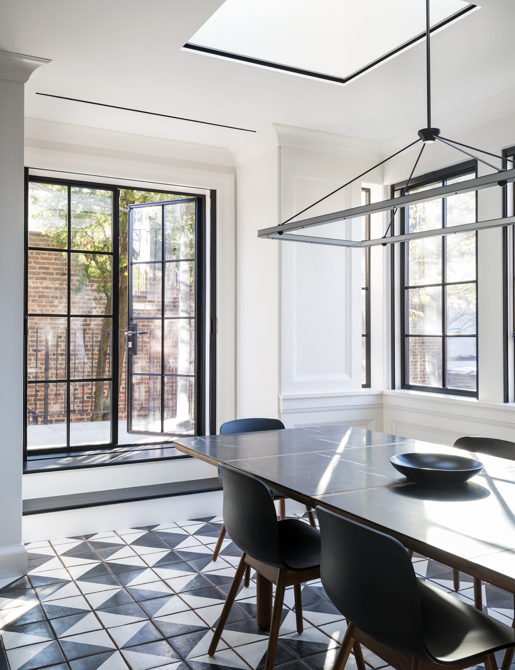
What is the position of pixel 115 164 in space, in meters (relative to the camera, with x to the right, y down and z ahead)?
(-1.14, -1.37, 4.56)

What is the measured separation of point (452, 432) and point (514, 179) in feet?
8.65

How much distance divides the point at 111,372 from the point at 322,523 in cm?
336

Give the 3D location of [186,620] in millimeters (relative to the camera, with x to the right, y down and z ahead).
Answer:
(-353, 1423, 2822)

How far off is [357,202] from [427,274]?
84cm

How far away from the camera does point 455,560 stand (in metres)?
1.50

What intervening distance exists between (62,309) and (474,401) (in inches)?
129

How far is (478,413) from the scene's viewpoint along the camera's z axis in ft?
13.0

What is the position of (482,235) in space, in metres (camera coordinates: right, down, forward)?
(1.56, -0.69, 3.93)

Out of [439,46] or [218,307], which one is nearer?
[439,46]

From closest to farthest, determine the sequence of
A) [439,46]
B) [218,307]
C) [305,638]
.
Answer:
[305,638] < [439,46] < [218,307]

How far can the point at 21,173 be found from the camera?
11.0 feet

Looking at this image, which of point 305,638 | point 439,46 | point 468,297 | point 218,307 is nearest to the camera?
point 305,638

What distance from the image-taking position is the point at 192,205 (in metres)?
5.12

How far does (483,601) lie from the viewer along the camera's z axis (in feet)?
9.84

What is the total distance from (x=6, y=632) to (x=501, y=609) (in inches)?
96.7

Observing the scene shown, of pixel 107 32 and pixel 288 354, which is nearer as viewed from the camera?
pixel 107 32

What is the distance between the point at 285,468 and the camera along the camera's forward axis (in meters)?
2.54

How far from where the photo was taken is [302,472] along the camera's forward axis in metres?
2.45

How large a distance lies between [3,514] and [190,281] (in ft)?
8.27

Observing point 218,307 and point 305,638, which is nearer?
point 305,638

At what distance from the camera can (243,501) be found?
7.41ft

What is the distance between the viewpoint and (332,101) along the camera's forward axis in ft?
12.9
